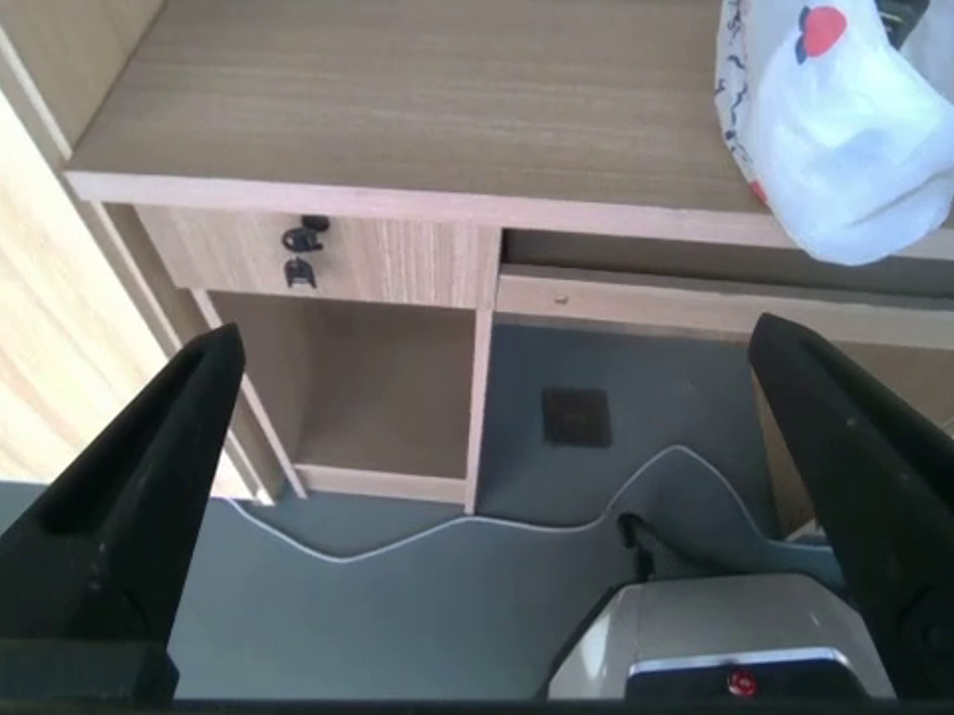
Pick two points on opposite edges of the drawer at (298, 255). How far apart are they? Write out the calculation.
True size ≈ 27.3 cm
Edge pixels: (157, 247), (498, 268)
Size in the image = √((498 - 157)² + (268 - 247)²) = 342 px
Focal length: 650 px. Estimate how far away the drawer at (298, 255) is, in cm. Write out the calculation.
Distance = focal length × true size / size in the image = 650 × 27.3 / 342 = 51.9 cm
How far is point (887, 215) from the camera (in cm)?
37.0
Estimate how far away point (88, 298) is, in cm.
56.3
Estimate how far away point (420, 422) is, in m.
0.956
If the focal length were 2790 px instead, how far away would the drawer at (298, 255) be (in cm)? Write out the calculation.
Distance = focal length × true size / size in the image = 2790 × 27.3 / 342 = 222.7 cm
